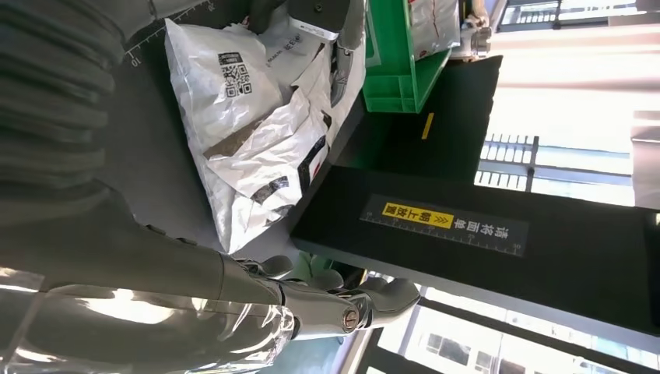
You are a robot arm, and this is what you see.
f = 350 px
[INFO] camera range to point x=148, y=44: 26.1 cm
[INFO] camera range to point x=194, y=194: 31.2 cm
[INFO] camera range to point x=188, y=151: 30.1 cm
[INFO] camera range to point x=203, y=212: 32.2 cm
[INFO] camera range to point x=176, y=218: 29.8 cm
[INFO] camera range to point x=138, y=201: 26.7 cm
